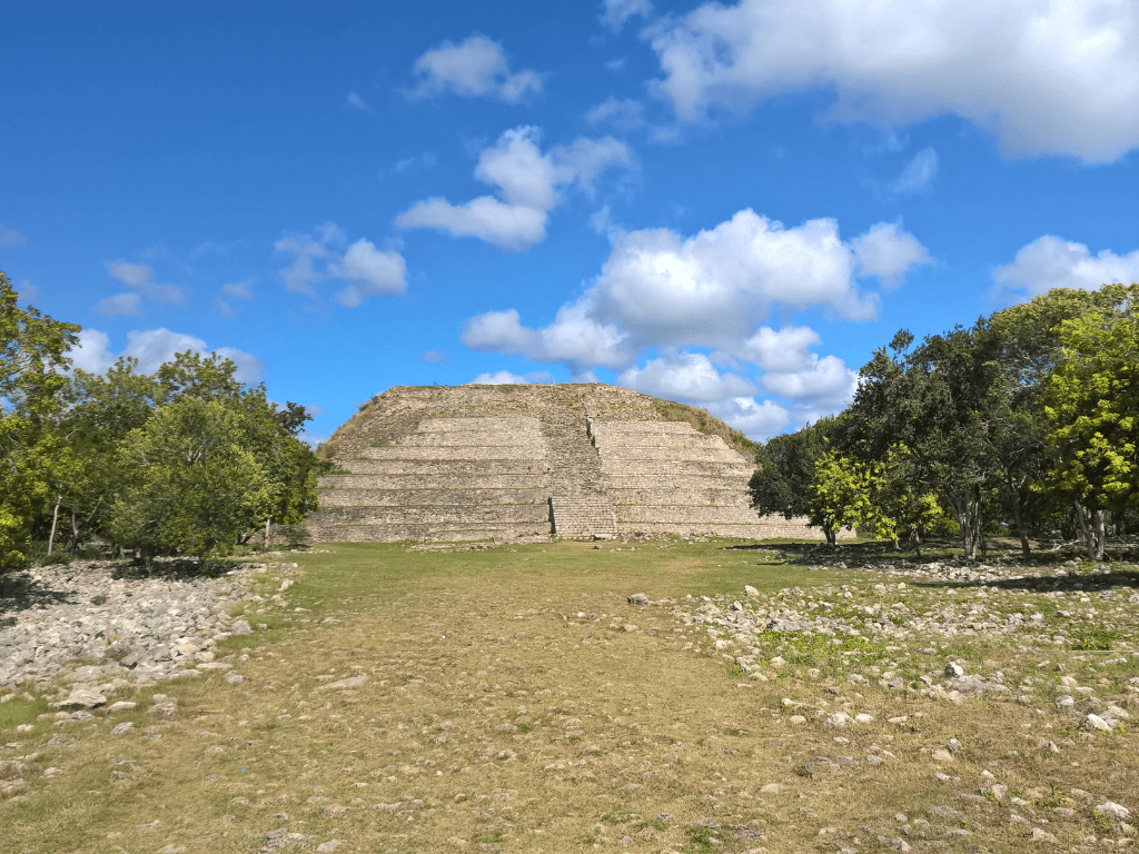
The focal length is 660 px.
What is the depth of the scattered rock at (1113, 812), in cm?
652.0
